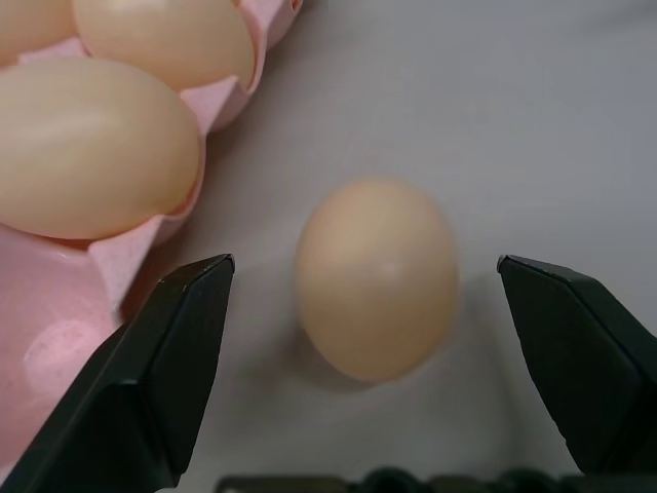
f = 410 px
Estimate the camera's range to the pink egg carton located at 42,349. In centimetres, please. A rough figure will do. 9 cm
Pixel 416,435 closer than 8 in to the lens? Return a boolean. True
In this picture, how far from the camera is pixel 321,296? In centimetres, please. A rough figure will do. 8 cm
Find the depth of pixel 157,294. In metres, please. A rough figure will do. 0.08 m
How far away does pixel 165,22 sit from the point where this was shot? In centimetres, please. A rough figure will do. 10 cm
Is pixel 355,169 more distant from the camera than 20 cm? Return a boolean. False
